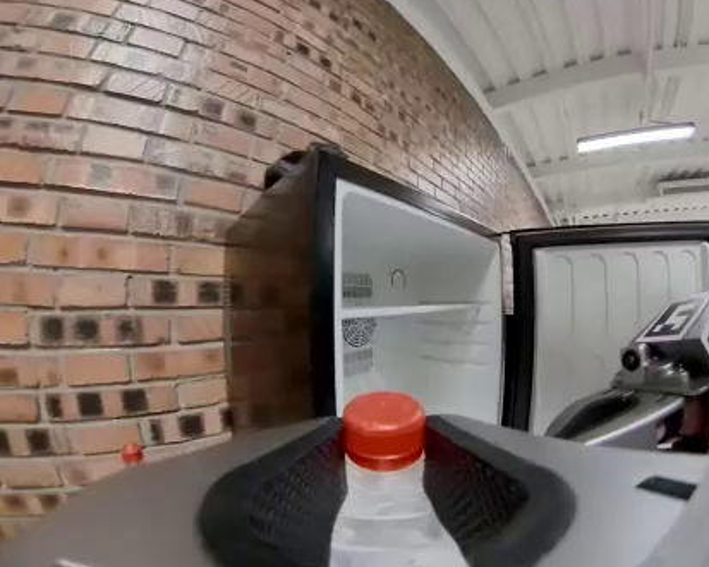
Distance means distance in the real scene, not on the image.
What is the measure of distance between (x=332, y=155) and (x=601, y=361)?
50.5 cm

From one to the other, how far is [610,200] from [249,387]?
443.4 centimetres

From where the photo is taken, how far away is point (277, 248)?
25.9 cm

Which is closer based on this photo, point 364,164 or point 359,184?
point 359,184

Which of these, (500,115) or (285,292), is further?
(500,115)

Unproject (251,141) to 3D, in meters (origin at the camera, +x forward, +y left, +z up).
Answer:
(0.492, 0.220, 0.297)

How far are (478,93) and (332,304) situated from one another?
85.39 inches

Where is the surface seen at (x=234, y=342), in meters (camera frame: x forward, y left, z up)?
(0.400, 0.196, -0.096)

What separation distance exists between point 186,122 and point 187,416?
0.537m

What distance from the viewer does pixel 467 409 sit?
1.537 feet

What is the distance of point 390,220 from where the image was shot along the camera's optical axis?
1.014ft

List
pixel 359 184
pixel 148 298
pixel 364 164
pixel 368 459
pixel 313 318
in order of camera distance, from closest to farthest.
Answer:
pixel 368 459, pixel 313 318, pixel 359 184, pixel 148 298, pixel 364 164

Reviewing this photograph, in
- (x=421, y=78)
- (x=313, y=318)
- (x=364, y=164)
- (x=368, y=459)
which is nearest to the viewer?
(x=368, y=459)

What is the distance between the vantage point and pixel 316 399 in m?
0.193

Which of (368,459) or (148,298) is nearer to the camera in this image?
(368,459)

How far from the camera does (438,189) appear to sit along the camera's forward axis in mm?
1010

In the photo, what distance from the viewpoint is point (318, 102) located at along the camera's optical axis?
607 mm

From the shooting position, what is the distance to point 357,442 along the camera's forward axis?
3.81 inches

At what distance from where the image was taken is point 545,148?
2404 millimetres

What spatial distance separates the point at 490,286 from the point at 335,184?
14.67 inches

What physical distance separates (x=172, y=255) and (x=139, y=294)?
0.085 m

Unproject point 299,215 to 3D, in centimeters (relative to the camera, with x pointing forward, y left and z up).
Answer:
(21.9, 4.8, 5.9)

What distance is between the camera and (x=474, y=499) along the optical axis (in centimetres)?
6.4
